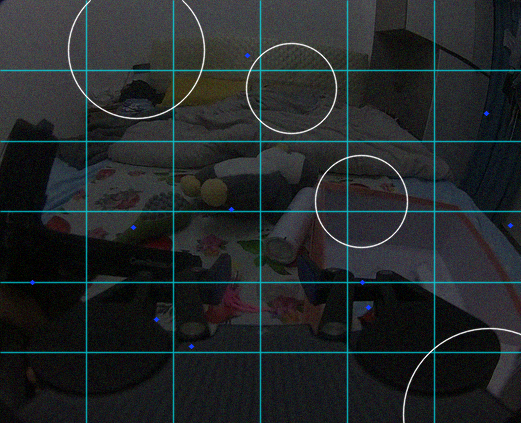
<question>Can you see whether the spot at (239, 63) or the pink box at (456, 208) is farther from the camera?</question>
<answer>The spot at (239, 63)</answer>
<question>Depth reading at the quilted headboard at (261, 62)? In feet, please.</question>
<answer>5.6 ft</answer>
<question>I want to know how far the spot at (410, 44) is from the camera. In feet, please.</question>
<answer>4.8 ft</answer>
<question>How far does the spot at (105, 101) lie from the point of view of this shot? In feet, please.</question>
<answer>4.8 ft</answer>
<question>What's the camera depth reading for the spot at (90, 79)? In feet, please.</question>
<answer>4.5 ft</answer>
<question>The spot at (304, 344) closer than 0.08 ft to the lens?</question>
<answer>No</answer>
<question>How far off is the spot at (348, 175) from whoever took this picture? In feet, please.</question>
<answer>2.4 ft</answer>
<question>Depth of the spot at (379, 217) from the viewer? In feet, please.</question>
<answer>1.4 ft</answer>
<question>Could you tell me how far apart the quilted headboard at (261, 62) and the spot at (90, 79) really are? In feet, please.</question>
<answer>4.6 ft</answer>
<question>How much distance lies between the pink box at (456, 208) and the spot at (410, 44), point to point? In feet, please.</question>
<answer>6.4 ft</answer>
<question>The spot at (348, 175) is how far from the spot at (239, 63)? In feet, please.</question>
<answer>4.8 ft</answer>
